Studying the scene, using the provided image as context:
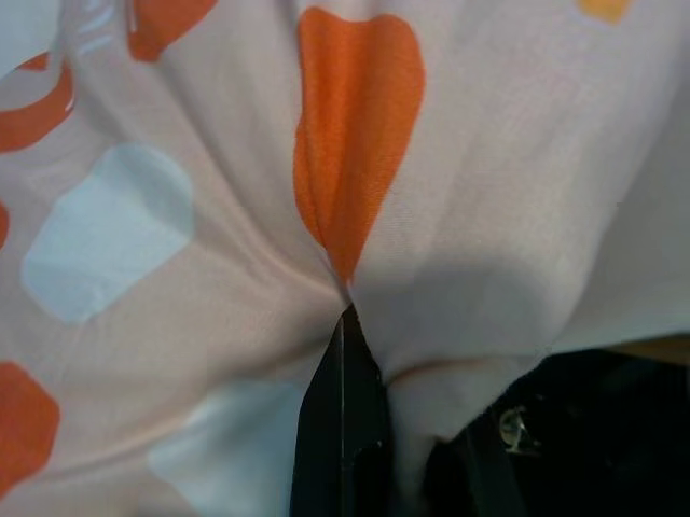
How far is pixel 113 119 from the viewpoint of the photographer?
0.370ft

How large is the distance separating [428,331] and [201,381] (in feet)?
0.201

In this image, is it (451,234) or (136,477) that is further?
(136,477)

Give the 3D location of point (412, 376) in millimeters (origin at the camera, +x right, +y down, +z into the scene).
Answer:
(11, 19, 69)

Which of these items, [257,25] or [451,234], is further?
[257,25]

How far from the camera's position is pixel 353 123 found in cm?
8.3

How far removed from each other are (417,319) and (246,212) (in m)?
0.053

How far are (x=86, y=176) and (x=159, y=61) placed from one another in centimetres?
3.6

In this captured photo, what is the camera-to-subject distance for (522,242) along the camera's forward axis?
65 millimetres

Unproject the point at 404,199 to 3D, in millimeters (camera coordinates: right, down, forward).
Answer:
(10, -9, 73)

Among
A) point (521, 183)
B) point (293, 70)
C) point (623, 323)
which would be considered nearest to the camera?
point (521, 183)

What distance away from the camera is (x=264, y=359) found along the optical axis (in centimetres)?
10.5

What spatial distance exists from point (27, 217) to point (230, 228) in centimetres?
5.6

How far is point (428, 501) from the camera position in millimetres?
66

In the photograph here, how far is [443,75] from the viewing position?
2.99 inches

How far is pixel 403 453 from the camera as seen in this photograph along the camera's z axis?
6.6cm

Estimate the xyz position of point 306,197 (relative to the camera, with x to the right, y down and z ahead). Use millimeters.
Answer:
(-8, -13, 94)

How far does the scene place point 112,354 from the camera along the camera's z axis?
0.101m

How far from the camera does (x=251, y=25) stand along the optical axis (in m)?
0.095

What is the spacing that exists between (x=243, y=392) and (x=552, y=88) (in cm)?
9.2

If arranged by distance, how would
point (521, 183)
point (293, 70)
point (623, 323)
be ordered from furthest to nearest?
point (623, 323)
point (293, 70)
point (521, 183)
